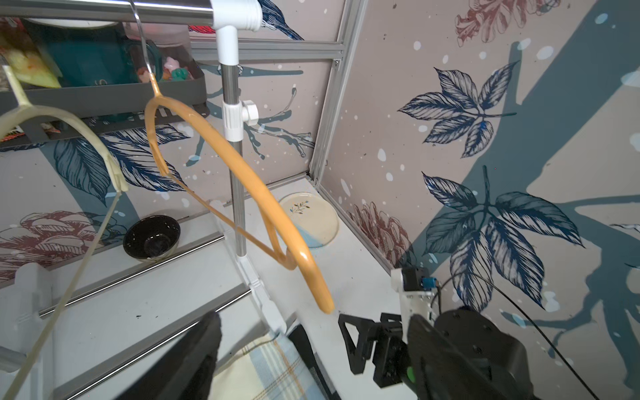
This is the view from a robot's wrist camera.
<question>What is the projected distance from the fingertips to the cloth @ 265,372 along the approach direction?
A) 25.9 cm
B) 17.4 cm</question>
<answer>B)</answer>
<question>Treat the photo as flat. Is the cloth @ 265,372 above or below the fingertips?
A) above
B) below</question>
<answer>B)</answer>
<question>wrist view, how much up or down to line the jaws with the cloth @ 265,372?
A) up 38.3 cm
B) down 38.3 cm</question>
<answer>B)</answer>
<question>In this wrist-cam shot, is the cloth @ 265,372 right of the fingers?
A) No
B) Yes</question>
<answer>A)</answer>
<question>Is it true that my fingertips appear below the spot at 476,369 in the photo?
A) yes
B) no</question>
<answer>B)</answer>
